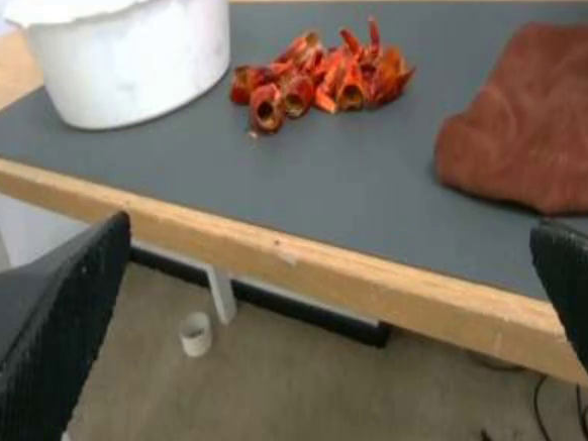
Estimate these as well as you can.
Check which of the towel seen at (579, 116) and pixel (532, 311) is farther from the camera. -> the towel seen at (579, 116)
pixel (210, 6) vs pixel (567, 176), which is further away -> pixel (210, 6)
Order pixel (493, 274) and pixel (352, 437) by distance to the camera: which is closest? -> pixel (493, 274)
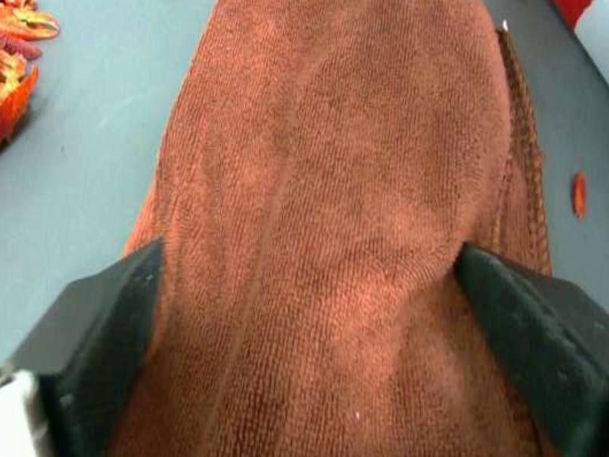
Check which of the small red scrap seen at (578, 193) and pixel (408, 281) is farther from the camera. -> the small red scrap seen at (578, 193)
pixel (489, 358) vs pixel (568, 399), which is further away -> pixel (489, 358)
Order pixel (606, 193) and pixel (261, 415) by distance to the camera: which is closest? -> pixel (261, 415)
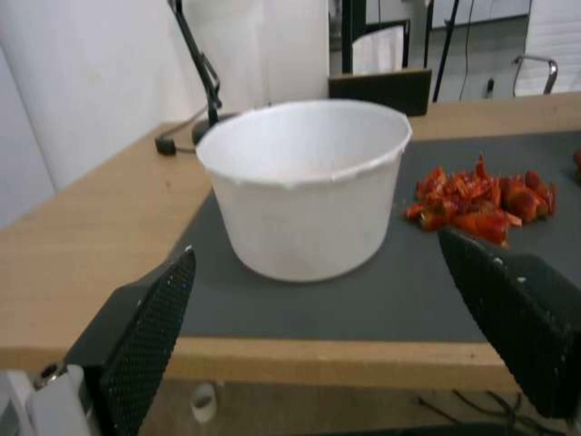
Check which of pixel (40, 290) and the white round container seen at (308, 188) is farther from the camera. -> pixel (40, 290)
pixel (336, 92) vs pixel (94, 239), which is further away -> pixel (336, 92)
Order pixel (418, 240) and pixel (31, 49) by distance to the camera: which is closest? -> pixel (418, 240)
